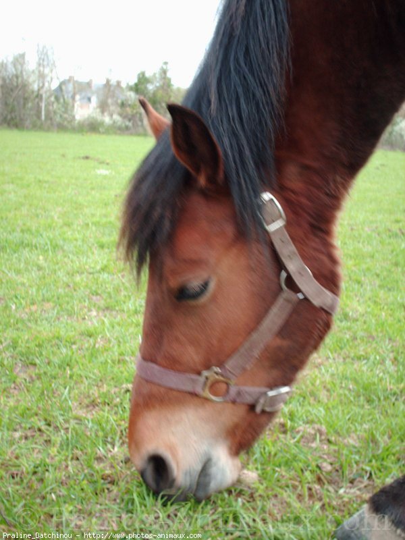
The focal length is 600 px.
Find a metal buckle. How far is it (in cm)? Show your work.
Pixel: (279, 207)
Edge pixels: (267, 191), (277, 229)
Apparent size = sqrt((277 - 267)**2 + (229 - 191)**2) = 39 px
Physical size ~ 5.8 cm
Distance from the camera = focal length * physical size / apparent size = 600 * 5.8 / 39 = 89.2 cm
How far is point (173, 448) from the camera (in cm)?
92.5
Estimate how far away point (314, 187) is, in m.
0.930
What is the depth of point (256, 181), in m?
0.888
